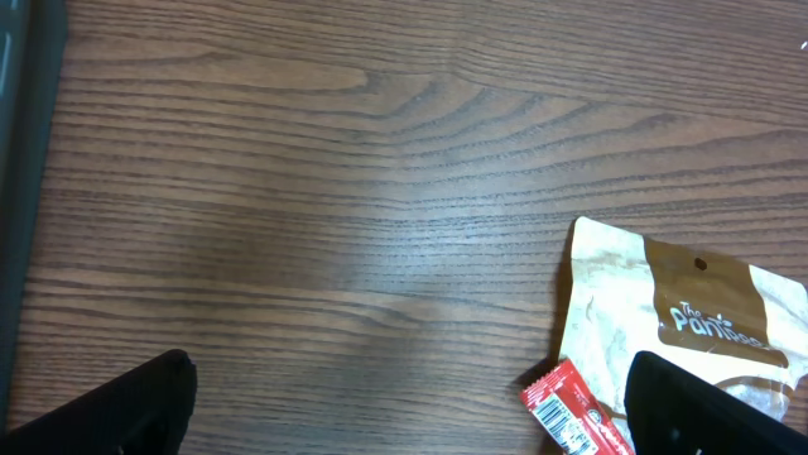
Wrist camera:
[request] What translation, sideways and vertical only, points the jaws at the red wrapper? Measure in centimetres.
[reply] Right by 8.1 cm, down by 10.1 cm.
